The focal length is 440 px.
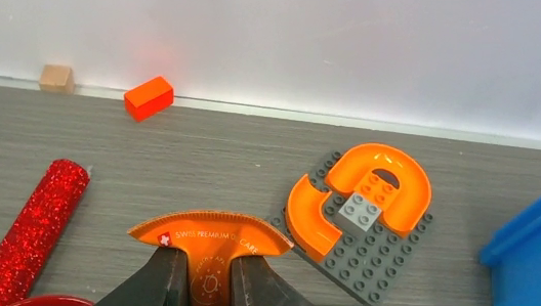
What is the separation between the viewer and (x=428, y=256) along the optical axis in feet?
1.479

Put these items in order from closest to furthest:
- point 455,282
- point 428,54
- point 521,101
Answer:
point 455,282 < point 428,54 < point 521,101

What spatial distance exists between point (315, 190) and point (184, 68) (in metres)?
0.202

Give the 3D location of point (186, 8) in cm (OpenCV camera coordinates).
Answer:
(-8.4, -14.3, 44.5)

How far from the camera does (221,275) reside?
0.115 metres

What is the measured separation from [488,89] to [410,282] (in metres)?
0.250

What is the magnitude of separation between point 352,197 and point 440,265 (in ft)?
0.360

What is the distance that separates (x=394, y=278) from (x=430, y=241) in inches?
2.79

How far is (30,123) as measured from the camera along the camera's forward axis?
0.453m

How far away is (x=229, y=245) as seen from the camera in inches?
4.61

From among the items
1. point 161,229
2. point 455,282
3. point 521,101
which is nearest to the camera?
point 161,229

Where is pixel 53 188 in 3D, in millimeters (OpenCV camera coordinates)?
(-193, 31, 373)

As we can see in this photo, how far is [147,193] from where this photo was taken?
1.409 ft

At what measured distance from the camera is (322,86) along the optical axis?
52.9cm

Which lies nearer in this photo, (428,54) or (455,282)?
(455,282)

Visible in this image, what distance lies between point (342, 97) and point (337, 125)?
0.034 meters

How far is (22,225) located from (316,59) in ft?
1.114

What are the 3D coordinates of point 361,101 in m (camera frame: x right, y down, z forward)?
(0.105, -0.060, 0.550)

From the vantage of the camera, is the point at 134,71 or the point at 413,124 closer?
the point at 134,71

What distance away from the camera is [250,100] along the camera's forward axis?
1.783ft

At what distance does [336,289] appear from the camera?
409mm

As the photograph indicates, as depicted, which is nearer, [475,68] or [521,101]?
[475,68]

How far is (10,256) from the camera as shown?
0.328 meters
